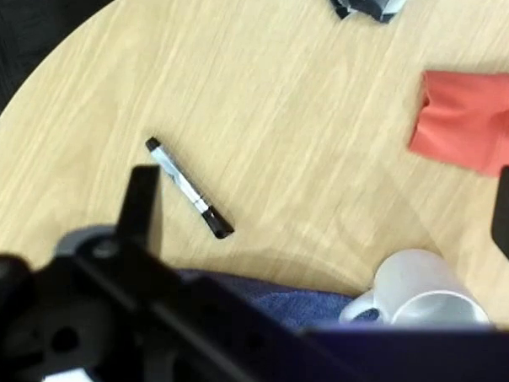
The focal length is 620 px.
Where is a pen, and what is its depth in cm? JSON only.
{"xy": [187, 182], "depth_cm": 66.7}
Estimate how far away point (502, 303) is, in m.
0.66
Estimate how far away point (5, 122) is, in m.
0.68
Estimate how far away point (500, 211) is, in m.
0.16
